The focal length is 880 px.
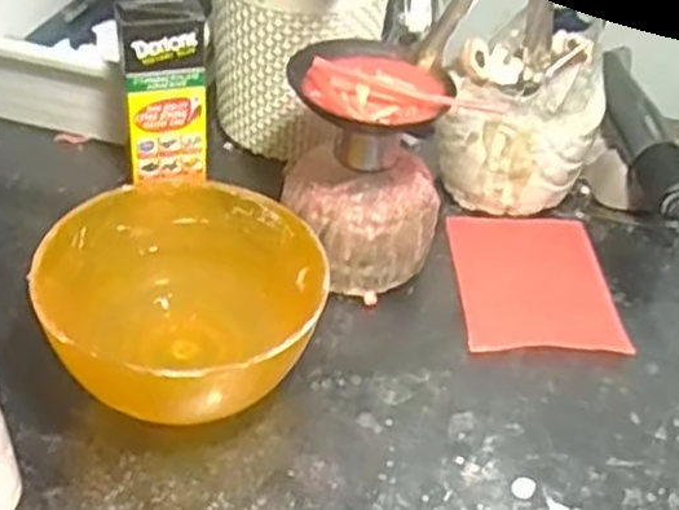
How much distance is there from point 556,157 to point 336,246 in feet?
0.419

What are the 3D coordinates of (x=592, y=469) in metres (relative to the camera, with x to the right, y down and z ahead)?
(0.104, 0.088, 0.363)

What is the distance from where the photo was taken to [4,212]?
0.450m

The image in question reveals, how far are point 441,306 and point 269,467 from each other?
12.5 cm

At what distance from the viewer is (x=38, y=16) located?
1.784 feet

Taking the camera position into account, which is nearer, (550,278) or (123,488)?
(123,488)

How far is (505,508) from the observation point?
345mm

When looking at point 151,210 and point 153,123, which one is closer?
point 151,210

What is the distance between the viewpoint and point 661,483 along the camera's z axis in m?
0.360

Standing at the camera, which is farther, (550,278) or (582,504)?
(550,278)

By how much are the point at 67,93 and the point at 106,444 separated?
219mm

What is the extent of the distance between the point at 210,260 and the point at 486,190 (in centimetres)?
15.9

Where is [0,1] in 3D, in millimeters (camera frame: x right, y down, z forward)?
(-199, -148, 516)

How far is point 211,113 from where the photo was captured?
0.511m

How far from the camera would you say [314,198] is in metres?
0.406

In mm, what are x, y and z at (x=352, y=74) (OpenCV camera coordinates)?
(5, -77, 375)

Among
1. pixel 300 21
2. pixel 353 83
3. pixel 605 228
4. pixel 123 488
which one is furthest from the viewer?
pixel 605 228

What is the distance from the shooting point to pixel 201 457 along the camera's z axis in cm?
35.1

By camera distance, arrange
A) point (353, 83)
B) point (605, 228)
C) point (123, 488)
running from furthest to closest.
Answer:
point (605, 228)
point (353, 83)
point (123, 488)

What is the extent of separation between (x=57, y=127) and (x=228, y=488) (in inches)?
10.33

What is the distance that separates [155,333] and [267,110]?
6.32 inches

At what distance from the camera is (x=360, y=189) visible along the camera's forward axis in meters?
0.406

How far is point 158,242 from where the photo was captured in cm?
38.8
